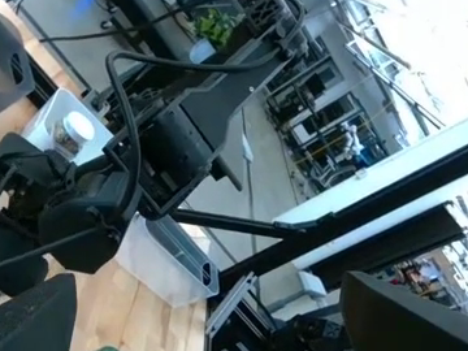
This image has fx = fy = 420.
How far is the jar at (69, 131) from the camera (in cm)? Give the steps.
True size ≈ 4.3 cm
Endpoints: (59, 120), (82, 144)
Size in the image = √((82 - 59)² + (144 - 120)²) = 33 px
Depth = focal length · true size / size in the image = 420 · 4.3 / 33 = 54.7 cm
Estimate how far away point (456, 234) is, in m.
4.14
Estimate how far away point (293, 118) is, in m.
5.11
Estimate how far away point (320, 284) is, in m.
1.91
